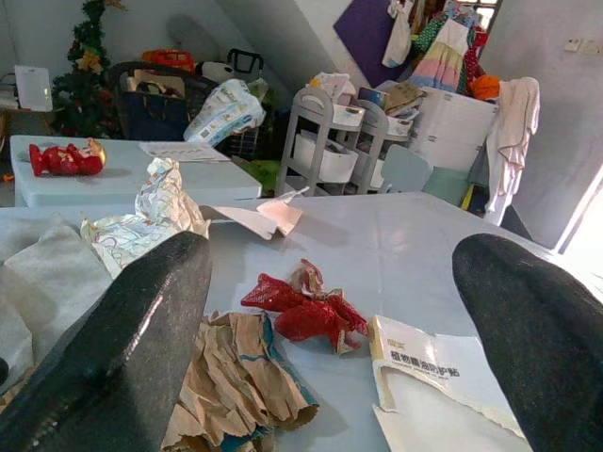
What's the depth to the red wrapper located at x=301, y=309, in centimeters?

27.0

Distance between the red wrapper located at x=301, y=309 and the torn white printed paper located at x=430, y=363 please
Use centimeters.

10.8

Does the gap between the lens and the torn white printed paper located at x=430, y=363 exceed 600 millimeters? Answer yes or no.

no

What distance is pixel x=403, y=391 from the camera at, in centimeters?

25.3

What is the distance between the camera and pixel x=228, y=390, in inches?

7.8

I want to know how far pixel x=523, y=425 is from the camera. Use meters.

0.077

